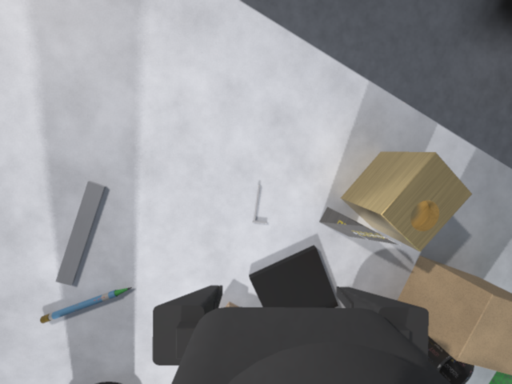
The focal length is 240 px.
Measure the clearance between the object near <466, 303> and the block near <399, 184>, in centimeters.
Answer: Approx. 8.6 cm.
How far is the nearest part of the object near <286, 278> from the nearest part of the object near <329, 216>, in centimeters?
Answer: Approx. 2.9 cm.
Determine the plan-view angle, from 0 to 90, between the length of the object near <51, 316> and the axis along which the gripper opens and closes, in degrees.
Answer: Approx. 19°.
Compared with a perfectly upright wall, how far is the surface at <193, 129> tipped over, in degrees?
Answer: Approx. 90°.
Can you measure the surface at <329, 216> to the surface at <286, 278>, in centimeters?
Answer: Approx. 9.4 cm.
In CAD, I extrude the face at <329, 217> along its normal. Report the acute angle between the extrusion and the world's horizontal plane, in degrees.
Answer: Approx. 0°.
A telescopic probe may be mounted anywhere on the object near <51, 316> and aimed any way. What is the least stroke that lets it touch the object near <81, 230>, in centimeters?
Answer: Approx. 2.3 cm.
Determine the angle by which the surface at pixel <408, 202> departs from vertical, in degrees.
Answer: Approx. 90°.
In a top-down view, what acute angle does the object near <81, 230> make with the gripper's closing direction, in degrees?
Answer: Approx. 68°.
